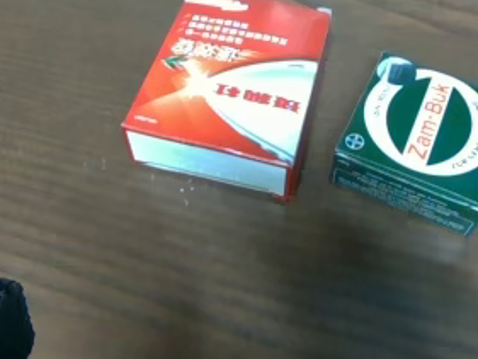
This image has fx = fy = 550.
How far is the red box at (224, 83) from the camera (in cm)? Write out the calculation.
Real span ~ 6.9 cm
Edge pixels: (153, 66), (308, 105)
Span in pixels = sqrt((308 - 153)**2 + (105 - 66)**2) = 160 px
Depth = focal length * real span / span in pixels = 550 * 6.9 / 160 = 23.7 cm
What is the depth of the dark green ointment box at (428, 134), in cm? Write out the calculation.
Real span ~ 6.3 cm
Edge pixels: (402, 208), (449, 75)
Span in pixels = sqrt((449 - 402)**2 + (208 - 75)**2) = 141 px
Depth = focal length * real span / span in pixels = 550 * 6.3 / 141 = 24.6 cm
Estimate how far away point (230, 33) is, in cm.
25.2
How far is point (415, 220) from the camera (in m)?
0.23
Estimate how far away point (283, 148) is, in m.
0.22
